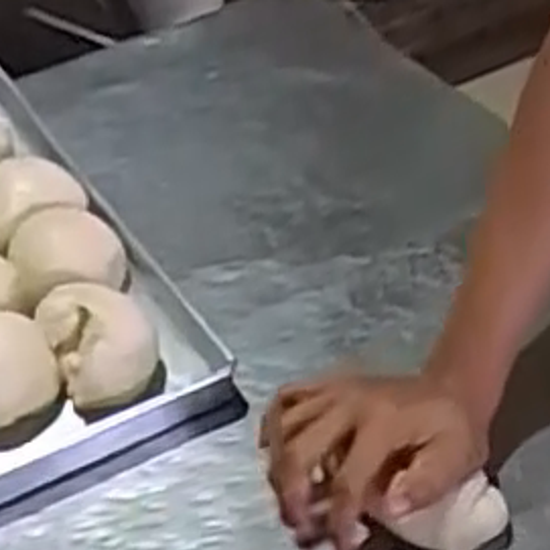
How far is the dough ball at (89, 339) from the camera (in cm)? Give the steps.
Opposite edges: (76, 282), (129, 404)
True size ≈ 8.7 cm
Size in the image = √((129 − 76)² + (404 − 282)²) = 133 px
Focal length ≈ 1220 px
Distance from the camera = focal length × true size ÷ size in the image = 1220 × 8.7 ÷ 133 = 79.8 cm
